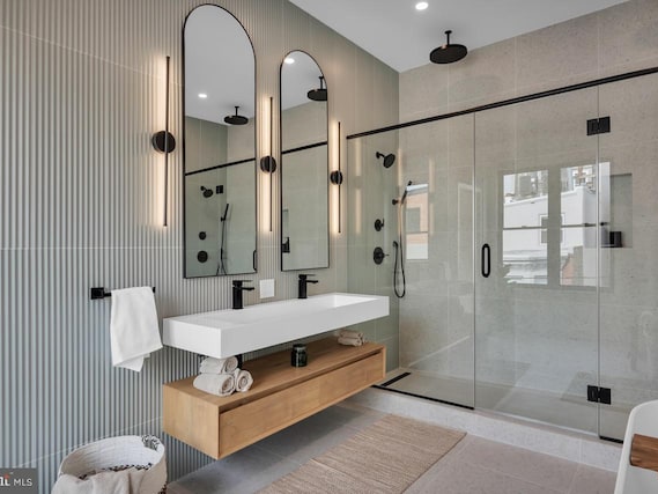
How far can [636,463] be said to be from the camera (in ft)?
4.08

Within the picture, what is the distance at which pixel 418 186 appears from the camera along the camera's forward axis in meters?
3.36

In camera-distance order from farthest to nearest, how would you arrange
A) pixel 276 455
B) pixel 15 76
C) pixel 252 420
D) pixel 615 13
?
1. pixel 615 13
2. pixel 276 455
3. pixel 252 420
4. pixel 15 76

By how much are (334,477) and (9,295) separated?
1711 mm

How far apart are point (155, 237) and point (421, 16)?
7.83 feet

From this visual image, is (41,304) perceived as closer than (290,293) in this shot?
Yes

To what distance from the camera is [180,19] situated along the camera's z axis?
216cm

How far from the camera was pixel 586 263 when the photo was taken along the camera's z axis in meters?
2.63

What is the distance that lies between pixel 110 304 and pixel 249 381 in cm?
72

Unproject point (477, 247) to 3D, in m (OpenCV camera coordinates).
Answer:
(1.07, 0.00, 3.04)

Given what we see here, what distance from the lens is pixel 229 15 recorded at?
2.39 meters

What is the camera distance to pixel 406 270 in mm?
3434

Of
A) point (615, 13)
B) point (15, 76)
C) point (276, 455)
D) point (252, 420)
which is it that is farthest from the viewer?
point (615, 13)

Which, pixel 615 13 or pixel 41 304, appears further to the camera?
pixel 615 13

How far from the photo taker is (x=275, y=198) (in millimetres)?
2690

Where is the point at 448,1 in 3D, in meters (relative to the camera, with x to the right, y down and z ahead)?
(0.80, -1.64, 2.81)

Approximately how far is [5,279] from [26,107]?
26.4 inches

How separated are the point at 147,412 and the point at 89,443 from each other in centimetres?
27

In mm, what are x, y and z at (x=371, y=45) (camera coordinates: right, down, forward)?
(350, -1644, 3427)

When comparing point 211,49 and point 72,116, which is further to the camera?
point 211,49

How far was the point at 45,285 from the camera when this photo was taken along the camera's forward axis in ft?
5.50

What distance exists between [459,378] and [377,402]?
0.63 m

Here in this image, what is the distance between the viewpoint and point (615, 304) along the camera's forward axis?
258 centimetres
